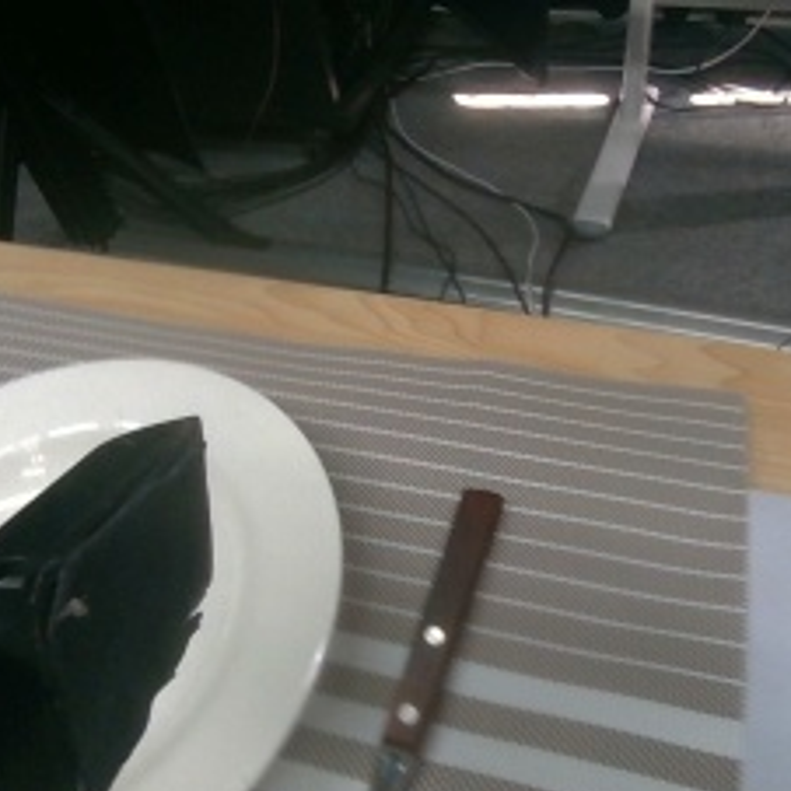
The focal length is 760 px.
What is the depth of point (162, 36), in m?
1.265
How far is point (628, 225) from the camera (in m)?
1.379
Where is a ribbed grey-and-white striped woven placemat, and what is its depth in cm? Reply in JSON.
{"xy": [586, 743], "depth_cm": 23.6}
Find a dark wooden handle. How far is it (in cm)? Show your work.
Position in the image: (481, 509)
Endpoints: (400, 748), (485, 492)
Apparent size = √((485 - 400)² + (748 - 492)²) = 270 px
Actual size ≈ 9.5 cm
Depth = focal length · actual size / apparent size = 760 · 9.5 / 270 = 26.7 cm
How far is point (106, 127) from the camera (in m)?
1.405
